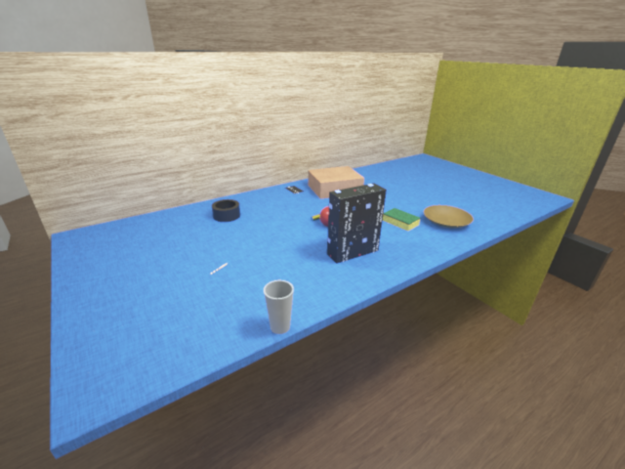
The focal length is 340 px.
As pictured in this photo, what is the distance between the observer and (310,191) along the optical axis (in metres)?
1.505

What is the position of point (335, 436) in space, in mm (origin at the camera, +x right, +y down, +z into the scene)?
(88, 773, 1288)

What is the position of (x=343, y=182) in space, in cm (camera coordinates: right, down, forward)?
(13.0, -22.1, 142.4)

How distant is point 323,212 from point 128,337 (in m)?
0.694

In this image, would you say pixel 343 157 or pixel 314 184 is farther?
pixel 343 157

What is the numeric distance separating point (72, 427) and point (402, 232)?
1.011 meters

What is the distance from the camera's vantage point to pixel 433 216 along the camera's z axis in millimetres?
1286

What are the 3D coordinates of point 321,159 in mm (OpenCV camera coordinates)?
(45, -366, 1645)

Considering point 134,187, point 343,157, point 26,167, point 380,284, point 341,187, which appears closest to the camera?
point 380,284

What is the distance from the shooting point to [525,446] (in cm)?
126.7

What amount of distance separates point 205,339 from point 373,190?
589 mm

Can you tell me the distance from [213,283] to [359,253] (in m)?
0.441

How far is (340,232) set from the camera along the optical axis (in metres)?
0.958

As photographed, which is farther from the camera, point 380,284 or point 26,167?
point 26,167

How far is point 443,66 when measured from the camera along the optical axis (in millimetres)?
1795

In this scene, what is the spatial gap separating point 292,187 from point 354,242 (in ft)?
2.054

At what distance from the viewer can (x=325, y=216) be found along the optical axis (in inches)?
46.14

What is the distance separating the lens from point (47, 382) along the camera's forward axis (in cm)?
147.0

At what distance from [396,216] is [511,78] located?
3.081 ft

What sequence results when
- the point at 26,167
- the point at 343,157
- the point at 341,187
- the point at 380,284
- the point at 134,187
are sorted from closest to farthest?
1. the point at 380,284
2. the point at 26,167
3. the point at 134,187
4. the point at 341,187
5. the point at 343,157

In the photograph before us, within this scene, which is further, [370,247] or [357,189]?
[370,247]

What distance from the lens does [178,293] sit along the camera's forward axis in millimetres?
880

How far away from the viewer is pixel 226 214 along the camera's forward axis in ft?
3.991
